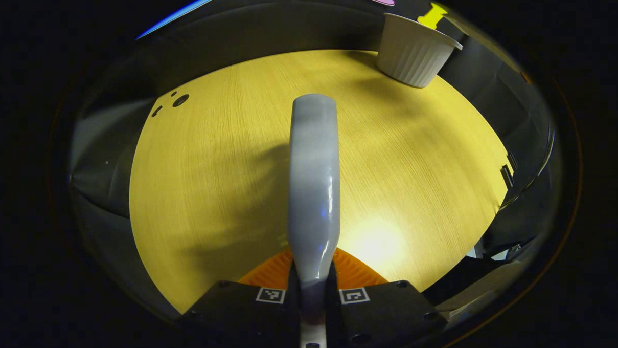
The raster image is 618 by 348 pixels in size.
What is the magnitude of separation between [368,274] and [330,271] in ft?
0.085

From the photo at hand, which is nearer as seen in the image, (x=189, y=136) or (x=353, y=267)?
(x=353, y=267)

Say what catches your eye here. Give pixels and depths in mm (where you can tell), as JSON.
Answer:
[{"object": "yellow wooden desktop", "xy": [201, 181], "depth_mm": 180}, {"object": "bin", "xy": [413, 50]}, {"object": "small grey broom", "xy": [314, 181]}]

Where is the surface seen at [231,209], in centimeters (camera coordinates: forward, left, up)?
(17.1, 9.0, -4.6)

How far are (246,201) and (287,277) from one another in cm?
11.3

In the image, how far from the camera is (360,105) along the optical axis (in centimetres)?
22.7

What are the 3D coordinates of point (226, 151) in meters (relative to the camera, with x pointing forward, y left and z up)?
(0.193, 0.108, 0.034)

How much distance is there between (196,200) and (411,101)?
40.3 centimetres

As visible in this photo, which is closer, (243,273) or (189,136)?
(243,273)

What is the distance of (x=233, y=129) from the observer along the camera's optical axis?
0.667 feet

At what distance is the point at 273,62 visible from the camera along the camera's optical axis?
0.883 ft

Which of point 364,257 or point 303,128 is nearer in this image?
point 303,128

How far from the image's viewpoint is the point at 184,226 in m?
0.160

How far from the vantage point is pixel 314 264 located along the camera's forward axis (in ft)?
0.292

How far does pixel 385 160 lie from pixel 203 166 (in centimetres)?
24.1

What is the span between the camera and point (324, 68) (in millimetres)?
262

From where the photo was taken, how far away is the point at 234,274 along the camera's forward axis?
144mm

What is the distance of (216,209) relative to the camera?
0.558 ft
